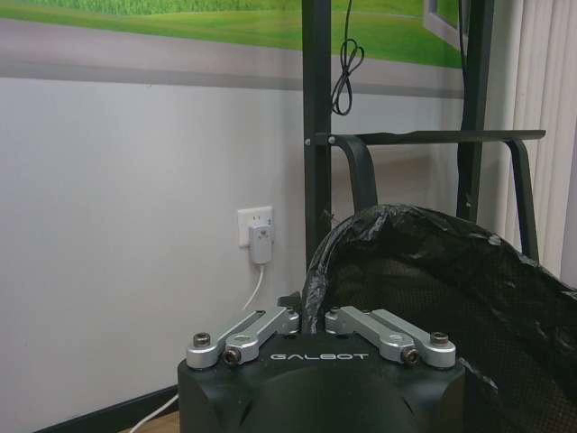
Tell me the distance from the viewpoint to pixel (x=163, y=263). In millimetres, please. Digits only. 722
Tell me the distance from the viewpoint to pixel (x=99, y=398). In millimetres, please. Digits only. 707
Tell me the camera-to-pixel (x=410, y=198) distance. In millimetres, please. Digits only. 1027
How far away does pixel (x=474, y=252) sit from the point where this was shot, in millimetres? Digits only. 271
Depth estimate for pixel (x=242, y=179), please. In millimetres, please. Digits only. 772
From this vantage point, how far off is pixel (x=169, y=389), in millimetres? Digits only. 771
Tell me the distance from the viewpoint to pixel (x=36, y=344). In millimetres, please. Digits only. 637
